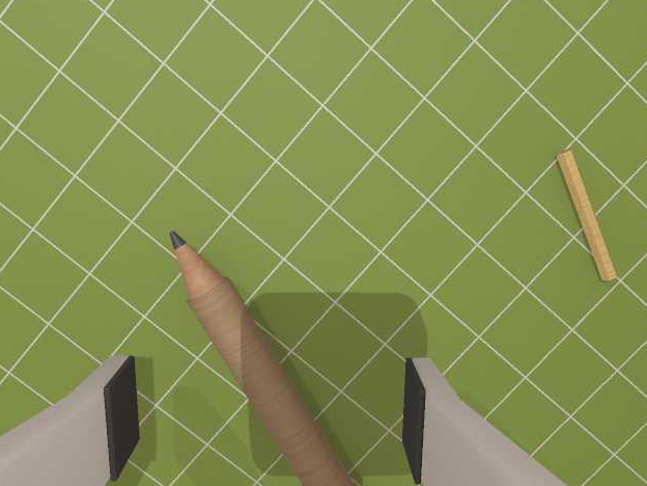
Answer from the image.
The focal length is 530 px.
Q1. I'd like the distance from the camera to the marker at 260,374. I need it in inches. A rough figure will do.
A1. Around 6 inches.

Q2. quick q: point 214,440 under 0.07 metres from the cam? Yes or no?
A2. No.

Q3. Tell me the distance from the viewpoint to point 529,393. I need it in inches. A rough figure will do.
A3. 6 inches, roughly.

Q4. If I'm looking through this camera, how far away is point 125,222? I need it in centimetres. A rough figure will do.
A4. Looks like 15 centimetres.

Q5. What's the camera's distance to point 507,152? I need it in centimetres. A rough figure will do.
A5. Close to 15 centimetres.

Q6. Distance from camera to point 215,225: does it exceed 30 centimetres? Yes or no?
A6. No.

